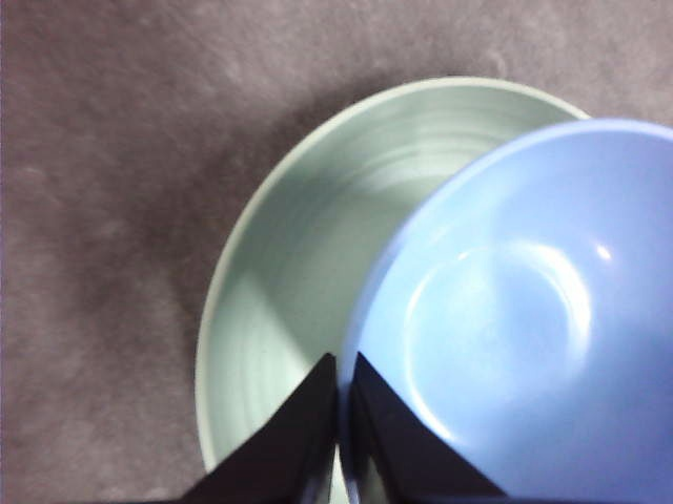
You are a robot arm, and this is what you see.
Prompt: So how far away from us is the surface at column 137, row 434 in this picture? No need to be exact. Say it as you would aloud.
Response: One hundred fifty-nine millimetres

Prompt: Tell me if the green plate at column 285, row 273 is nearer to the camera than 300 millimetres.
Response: Yes

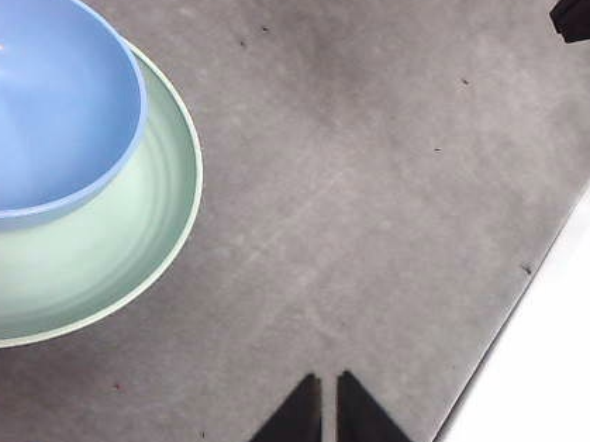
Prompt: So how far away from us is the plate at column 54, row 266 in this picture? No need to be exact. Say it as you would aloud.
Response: Two hundred ninety-eight millimetres

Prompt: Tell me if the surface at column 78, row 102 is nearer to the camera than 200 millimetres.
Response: No

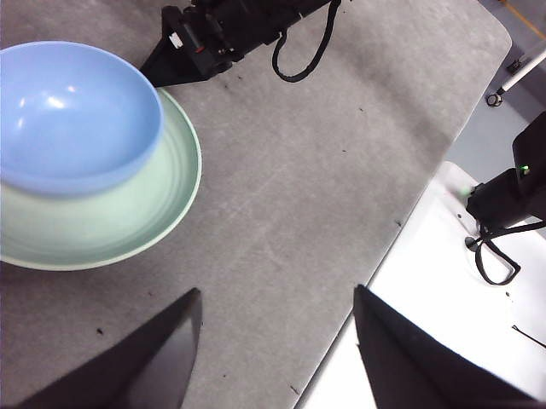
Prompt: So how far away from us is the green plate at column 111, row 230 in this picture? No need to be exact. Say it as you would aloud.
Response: Two hundred ninety-seven millimetres

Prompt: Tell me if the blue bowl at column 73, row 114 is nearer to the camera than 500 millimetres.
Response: Yes

